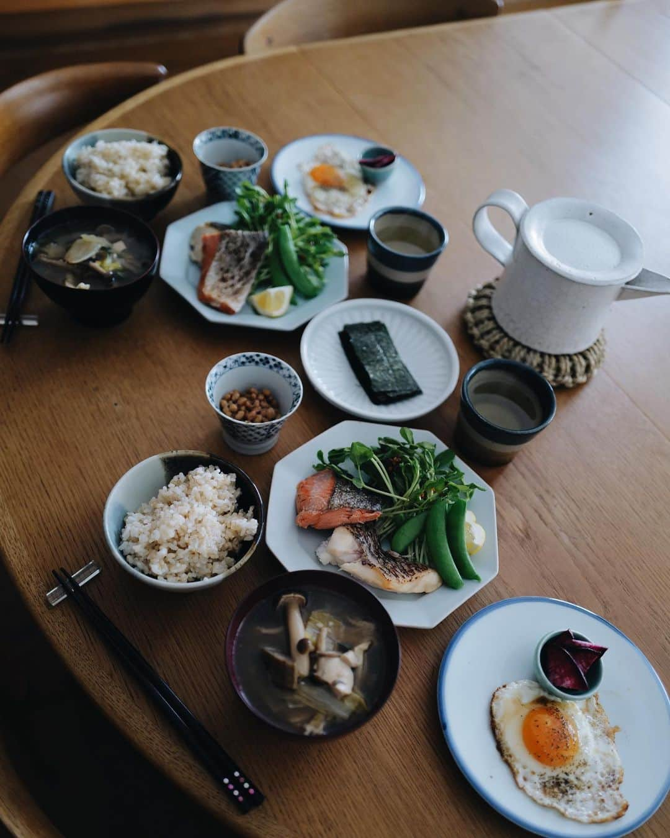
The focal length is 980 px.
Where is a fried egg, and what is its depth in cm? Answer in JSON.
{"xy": [559, 751], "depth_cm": 68.7}
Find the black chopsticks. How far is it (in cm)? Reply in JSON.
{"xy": [169, 703], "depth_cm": 69.1}
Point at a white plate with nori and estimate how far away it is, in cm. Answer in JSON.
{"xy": [409, 344], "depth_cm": 93.4}
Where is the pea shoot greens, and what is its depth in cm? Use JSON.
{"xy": [401, 483], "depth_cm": 80.1}
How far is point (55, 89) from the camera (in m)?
1.103
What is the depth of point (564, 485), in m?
0.863
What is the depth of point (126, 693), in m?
0.695
